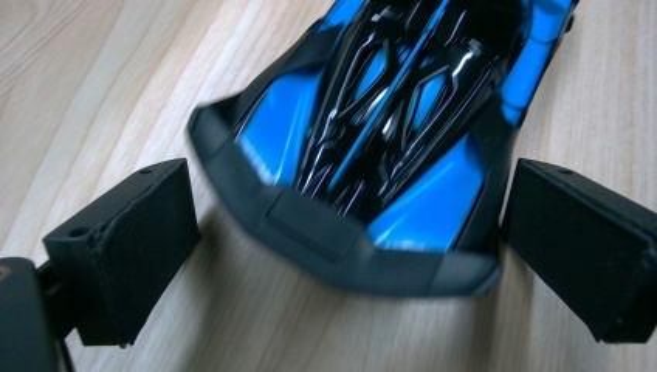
Measured from the camera, the spot at pixel (247,244) is 3.8 in away.
Comparing the spot at pixel (389,337) with the spot at pixel (55,65), the nearer to the camera is the spot at pixel (389,337).
The spot at pixel (51,61) appears at a camera distance of 4.7 in.
The depth of the spot at pixel (160,55) is 4.7 in.
The distance from the spot at pixel (516,146) to the spot at pixel (247,244) is 3.6 in.
